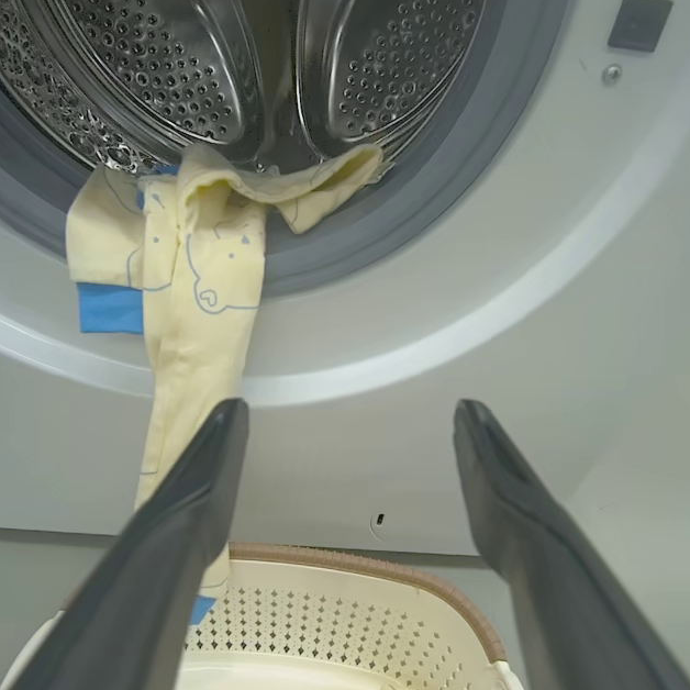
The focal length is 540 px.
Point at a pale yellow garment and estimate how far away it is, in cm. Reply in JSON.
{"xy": [181, 253], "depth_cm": 29.5}
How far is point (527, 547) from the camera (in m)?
0.075
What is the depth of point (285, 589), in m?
0.392
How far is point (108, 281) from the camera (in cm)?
30.1
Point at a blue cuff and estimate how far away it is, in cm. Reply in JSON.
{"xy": [109, 302], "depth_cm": 30.5}
